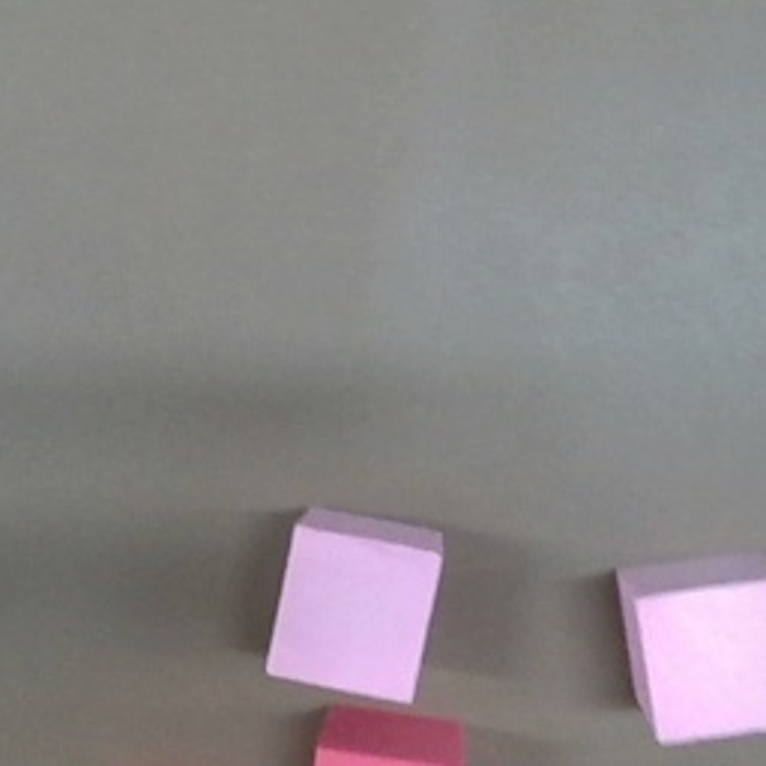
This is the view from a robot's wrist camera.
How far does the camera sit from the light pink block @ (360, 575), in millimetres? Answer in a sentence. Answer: The range from the camera to the light pink block @ (360, 575) is 462 mm.
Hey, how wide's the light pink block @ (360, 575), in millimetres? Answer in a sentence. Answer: The real width of the light pink block @ (360, 575) is roughly 60 mm.
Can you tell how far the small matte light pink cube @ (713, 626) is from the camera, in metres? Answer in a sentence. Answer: The z-distance from the camera to the small matte light pink cube @ (713, 626) is 0.454 m.
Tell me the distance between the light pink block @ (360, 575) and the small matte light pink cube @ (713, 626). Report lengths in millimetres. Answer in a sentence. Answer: The estimated distance from the small matte light pink cube @ (713, 626) to the light pink block @ (360, 575) is 140 mm.
